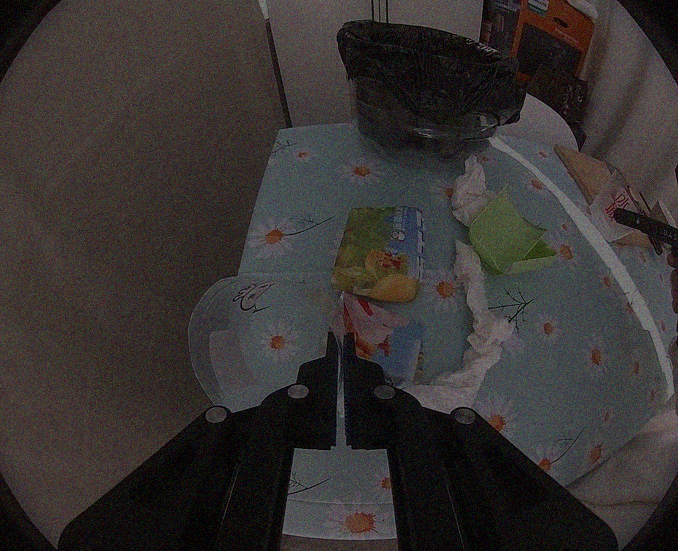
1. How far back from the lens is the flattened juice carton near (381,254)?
Estimated at 9.7in.
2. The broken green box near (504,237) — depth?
It's about 9.8in away.
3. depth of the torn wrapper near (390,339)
It's about 8.7in away.
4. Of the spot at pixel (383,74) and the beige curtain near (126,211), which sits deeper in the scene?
I'd go with the beige curtain near (126,211).
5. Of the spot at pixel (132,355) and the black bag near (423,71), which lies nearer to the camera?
The black bag near (423,71) is nearer.
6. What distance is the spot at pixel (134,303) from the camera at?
I'd estimate 12.5in.
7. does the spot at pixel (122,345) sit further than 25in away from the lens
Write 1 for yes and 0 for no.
0
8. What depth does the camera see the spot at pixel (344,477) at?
I'd say 7.2in.
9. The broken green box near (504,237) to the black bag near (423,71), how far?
Close to 7.9in.
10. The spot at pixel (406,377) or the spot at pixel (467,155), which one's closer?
I'd say the spot at pixel (406,377).
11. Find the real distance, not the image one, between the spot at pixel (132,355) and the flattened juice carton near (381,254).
Roughly 15.5in in a straight line.
